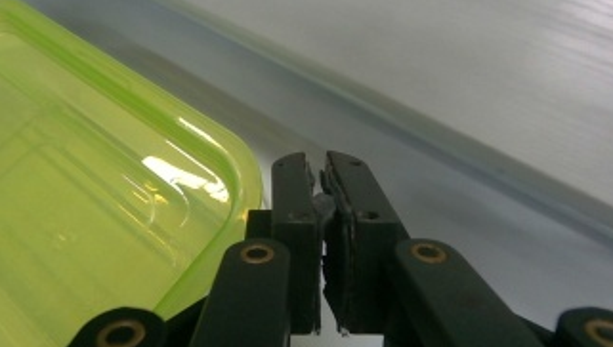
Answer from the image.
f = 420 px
**Question:** Which is the closer of the two, pixel (2,27) or pixel (564,61)?
**Answer:** Pixel (564,61)

**Question:** So how far is pixel (564,61) from pixel (96,168)? In millimeters, please.
**Answer:** 186 mm

**Question:** Pick the nearer of pixel (96,168) and pixel (589,227).
**Answer:** Pixel (589,227)

**Question:** Out of pixel (46,117) and pixel (359,315), which one is the farther away?
**Answer:** Pixel (46,117)

